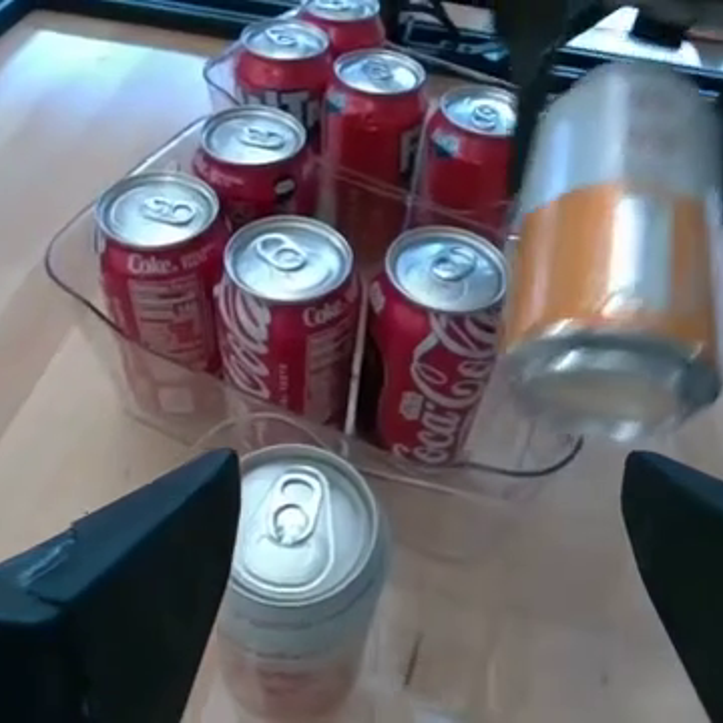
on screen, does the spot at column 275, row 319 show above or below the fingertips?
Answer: above
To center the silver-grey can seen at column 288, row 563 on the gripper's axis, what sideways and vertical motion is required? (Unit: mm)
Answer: left by 29 mm, down by 64 mm
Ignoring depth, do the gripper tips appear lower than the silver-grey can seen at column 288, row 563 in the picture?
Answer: no
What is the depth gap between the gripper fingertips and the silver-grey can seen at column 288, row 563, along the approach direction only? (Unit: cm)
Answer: 6.4 cm
